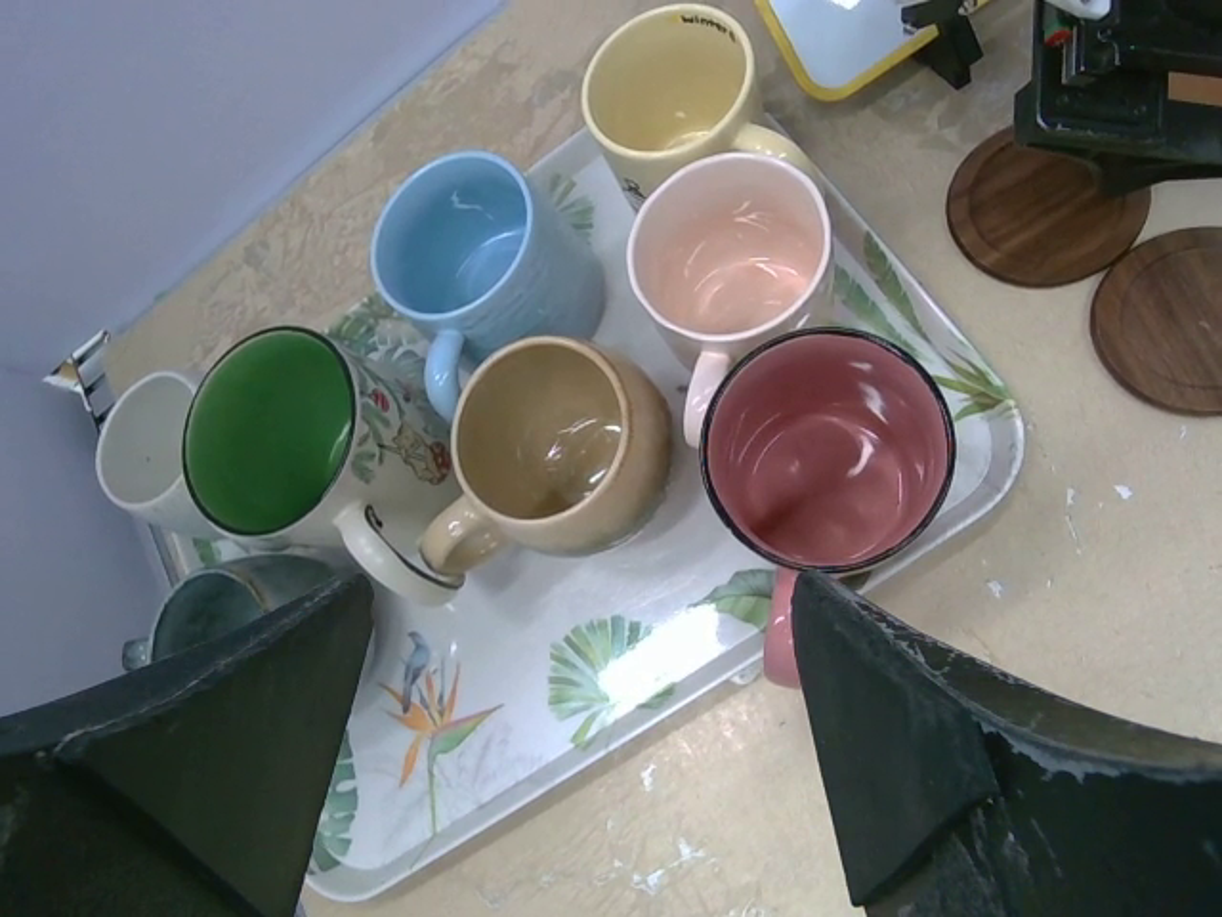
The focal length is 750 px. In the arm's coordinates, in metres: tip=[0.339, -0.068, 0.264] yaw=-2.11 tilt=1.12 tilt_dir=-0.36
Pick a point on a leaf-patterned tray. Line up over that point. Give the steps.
Leaf-patterned tray: pixel (493, 696)
Going straight down, the gripper lands at: (758, 630)
Gap right in the image ≈ -0.145 m
Gap up in the image ≈ -0.034 m
Image right, in the arm's axes = (cos(yaw), sin(yaw)) = (cos(-2.11), sin(-2.11)) = (-0.513, -0.858)
Image up, in the arm's axes = (-sin(yaw), cos(yaw)) = (0.858, -0.513)
Move = gap right × image right + gap up × image up = -0.145 × (-0.513, -0.858) + (-0.034) × (0.858, -0.513) = (0.045, 0.142) m
Goal = tip + move = (0.339, -0.068) + (0.045, 0.142) = (0.384, 0.074) m
Distance to move = √(0.045² + 0.142²) = 0.149 m
Lined up before the move (within 0.02 m)? 0.149 ≥ 0.02, so no
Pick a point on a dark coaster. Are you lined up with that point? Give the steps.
Dark coaster: pixel (1028, 214)
Going straight down, the gripper lands at: (758, 630)
Gap right in the image ≈ 0.144 m
Gap up in the image ≈ 0.200 m
Image right, in the arm's axes = (cos(yaw), sin(yaw)) = (cos(-2.11), sin(-2.11)) = (-0.513, -0.858)
Image up, in the arm's axes = (-sin(yaw), cos(yaw)) = (0.858, -0.513)
Move = gap right × image right + gap up × image up = 0.144 × (-0.513, -0.858) + 0.200 × (0.858, -0.513) = (0.098, -0.226) m
Goal = tip + move = (0.339, -0.068) + (0.098, -0.226) = (0.437, -0.294) m
Distance to move = √(0.098² + (-0.226)²) = 0.246 m
Lined up (within 0.02 m)? 0.246 ≥ 0.02, so no
